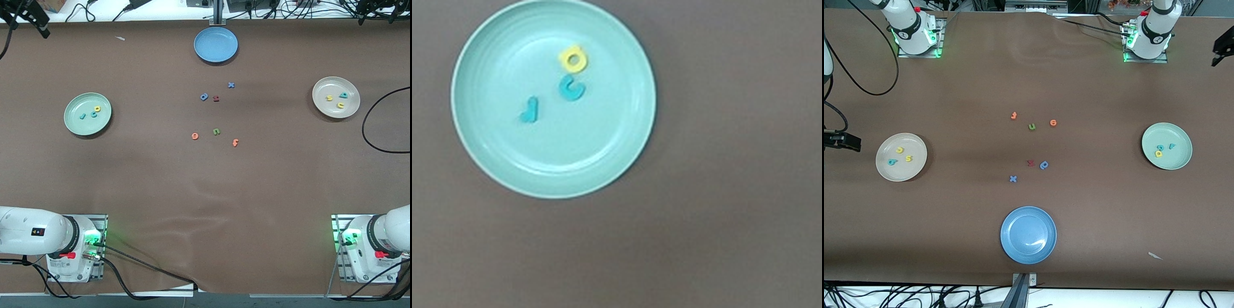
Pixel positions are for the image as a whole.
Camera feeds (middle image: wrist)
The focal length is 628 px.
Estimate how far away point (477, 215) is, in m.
0.65
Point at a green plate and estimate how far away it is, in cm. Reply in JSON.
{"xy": [506, 165], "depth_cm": 62.1}
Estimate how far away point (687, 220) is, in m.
0.65
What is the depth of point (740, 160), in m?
0.64
